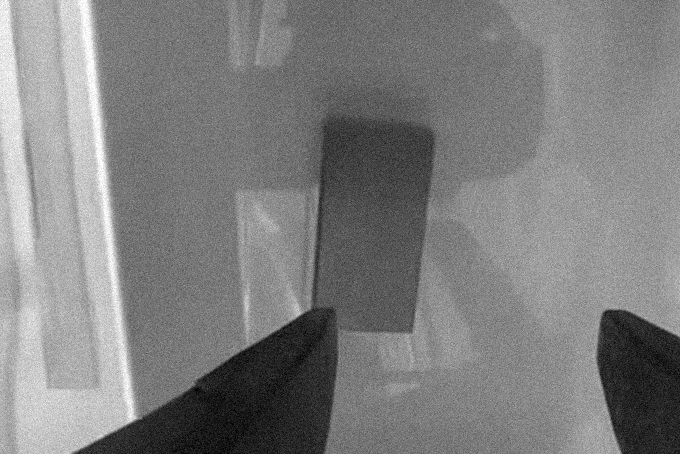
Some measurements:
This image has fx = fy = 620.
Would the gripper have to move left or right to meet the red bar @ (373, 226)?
Left
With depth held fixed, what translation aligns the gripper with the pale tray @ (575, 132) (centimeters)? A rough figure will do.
Right 4 centimeters / up 2 centimeters
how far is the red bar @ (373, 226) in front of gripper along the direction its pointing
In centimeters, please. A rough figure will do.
7 centimeters
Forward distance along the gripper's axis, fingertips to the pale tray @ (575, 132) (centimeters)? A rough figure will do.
9 centimeters
